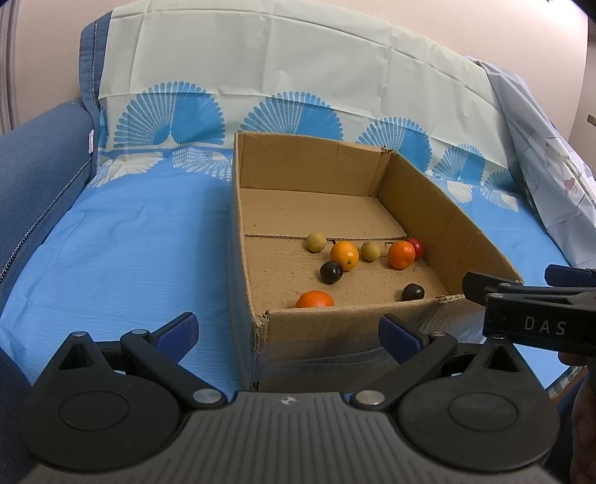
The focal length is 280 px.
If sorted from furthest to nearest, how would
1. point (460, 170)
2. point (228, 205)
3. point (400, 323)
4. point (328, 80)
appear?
point (460, 170), point (328, 80), point (228, 205), point (400, 323)

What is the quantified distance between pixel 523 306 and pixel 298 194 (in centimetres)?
41.7

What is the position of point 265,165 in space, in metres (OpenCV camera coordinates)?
(-0.040, -0.137, 0.441)

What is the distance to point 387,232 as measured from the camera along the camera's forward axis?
421mm

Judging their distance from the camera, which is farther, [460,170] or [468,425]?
[460,170]

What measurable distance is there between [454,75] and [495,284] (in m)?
0.84

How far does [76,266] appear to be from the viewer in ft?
0.98

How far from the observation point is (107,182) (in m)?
0.46

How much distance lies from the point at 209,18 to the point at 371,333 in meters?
0.69

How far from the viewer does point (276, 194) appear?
46.2 cm

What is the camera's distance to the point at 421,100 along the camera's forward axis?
0.65 m

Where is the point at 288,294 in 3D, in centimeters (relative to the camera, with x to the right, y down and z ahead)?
(-0.2, 5.0, 30.1)

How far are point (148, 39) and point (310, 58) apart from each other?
1.291ft

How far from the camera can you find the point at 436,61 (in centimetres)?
59.9

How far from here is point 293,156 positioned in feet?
1.44

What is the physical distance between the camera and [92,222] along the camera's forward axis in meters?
0.37

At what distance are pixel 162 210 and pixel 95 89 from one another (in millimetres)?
404

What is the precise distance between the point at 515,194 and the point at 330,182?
0.92 metres

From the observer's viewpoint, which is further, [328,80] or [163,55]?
[328,80]

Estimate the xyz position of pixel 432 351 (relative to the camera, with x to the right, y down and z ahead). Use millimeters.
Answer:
(48, 34, 80)

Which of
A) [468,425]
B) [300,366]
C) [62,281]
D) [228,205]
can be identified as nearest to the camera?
[468,425]

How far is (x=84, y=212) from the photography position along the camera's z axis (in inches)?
15.32

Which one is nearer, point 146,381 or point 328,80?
point 146,381
